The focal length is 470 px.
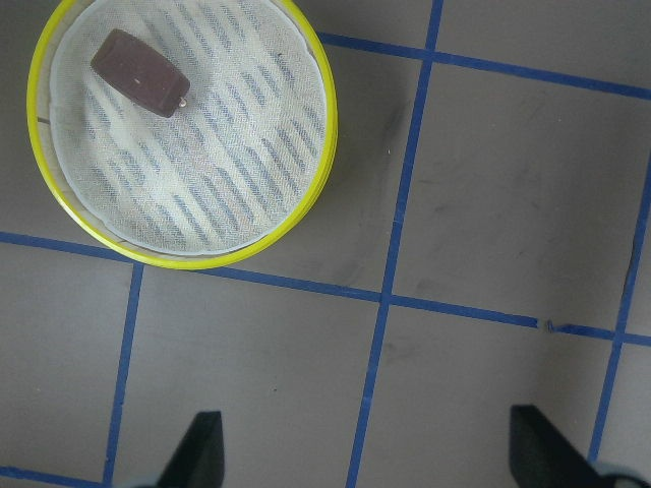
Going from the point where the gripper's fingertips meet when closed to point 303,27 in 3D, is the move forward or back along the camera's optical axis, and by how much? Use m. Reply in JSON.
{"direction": "forward", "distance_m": 0.165}

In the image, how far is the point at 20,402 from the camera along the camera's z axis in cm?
46.9

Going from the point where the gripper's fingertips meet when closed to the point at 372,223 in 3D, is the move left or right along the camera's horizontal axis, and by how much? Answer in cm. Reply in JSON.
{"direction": "right", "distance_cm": 2.9}

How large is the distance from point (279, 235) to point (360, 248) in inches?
5.36

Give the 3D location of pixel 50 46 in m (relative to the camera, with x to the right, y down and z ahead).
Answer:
(-0.207, -0.144, 0.344)

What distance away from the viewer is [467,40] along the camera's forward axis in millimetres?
449

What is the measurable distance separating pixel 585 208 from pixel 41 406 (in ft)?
1.89

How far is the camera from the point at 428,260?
0.46 metres

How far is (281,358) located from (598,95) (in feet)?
1.32

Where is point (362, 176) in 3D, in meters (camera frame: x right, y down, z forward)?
(0.030, -0.063, 0.457)

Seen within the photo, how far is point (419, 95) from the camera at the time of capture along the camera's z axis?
452mm

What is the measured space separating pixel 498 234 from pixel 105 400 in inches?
16.73

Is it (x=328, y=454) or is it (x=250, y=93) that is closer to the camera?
(x=250, y=93)

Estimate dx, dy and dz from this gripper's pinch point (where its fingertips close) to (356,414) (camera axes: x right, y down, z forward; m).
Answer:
(0.014, 0.114, 0.313)

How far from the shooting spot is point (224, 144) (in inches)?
14.43

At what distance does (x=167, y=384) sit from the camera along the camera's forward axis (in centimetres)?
46.9

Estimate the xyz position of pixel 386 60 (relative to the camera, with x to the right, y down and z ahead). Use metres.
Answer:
(0.052, -0.173, 0.450)

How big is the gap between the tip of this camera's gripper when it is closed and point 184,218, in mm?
259

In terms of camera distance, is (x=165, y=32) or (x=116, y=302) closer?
(x=165, y=32)

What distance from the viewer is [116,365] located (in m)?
0.47

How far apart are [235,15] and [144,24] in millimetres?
69

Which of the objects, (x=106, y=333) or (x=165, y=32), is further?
(x=106, y=333)

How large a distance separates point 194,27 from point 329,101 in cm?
12.1

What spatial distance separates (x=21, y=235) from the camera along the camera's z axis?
458 millimetres

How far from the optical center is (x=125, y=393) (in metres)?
0.47
